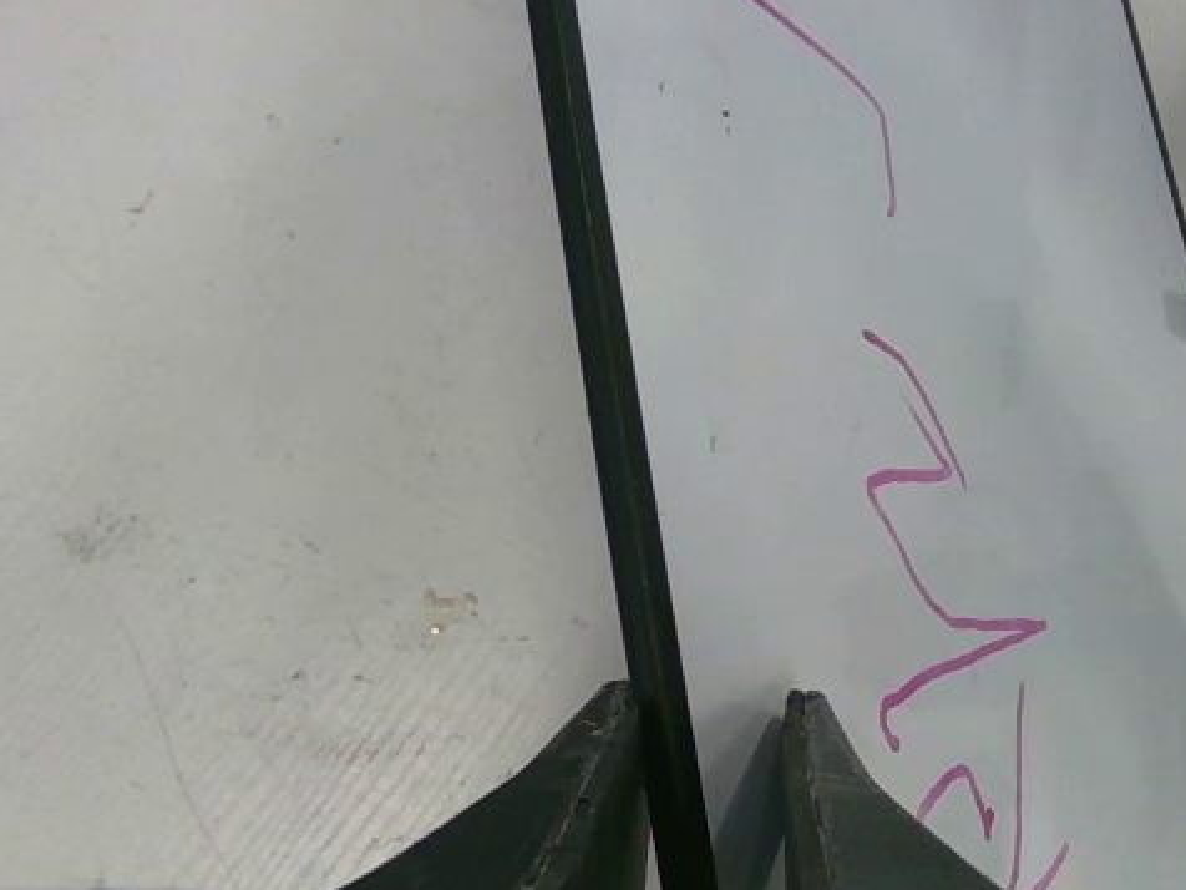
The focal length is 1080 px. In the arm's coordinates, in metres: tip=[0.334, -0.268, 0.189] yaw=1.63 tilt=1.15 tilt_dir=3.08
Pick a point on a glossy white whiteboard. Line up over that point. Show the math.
Glossy white whiteboard: pixel (958, 527)
Where the gripper would land: (714, 712)
Gap right in the picture ≈ 0.054 m
Gap up in the picture ≈ 0.042 m
Picture right, in the arm's axes = (cos(yaw), sin(yaw)) = (cos(1.63), sin(1.63)) = (-0.059, 0.998)
Picture up, in the arm's axes = (-sin(yaw), cos(yaw)) = (-0.998, -0.059)
Move = gap right × picture right + gap up × picture up = 0.054 × (-0.059, 0.998) + 0.042 × (-0.998, -0.059) = (-0.045, 0.051) m
New position = tip + move = (0.334, -0.268) + (-0.045, 0.051) = (0.289, -0.217) m
Distance to move = √((-0.045)² + 0.051²) = 0.068 m
Lined up before the move (within 0.02 m)? 0.068 ≥ 0.02, so no
